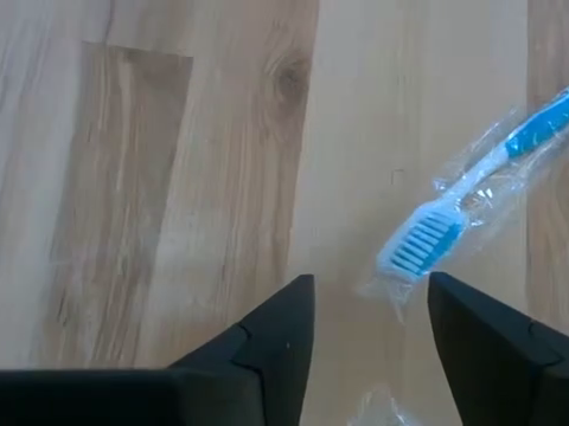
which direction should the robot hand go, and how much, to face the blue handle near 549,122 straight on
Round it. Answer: Slide 7 centimetres right and 4 centimetres up.
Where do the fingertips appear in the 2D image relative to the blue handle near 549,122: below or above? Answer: In the 2D image, the fingertips are below the blue handle near 549,122.
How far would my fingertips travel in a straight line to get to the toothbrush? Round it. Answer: 3 centimetres, roughly.
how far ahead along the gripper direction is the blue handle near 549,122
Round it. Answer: The blue handle near 549,122 is 6 centimetres ahead.
